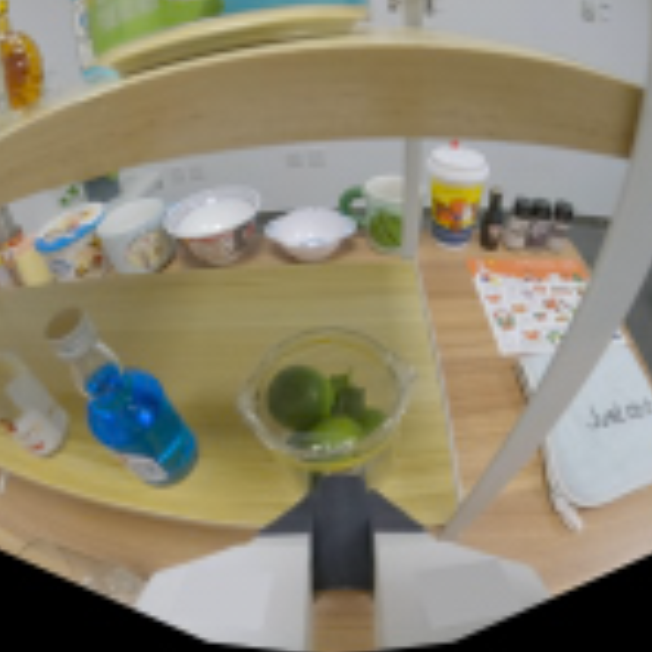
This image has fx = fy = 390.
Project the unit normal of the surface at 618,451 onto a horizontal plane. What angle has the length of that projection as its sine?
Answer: 2°
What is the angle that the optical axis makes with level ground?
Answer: 45°
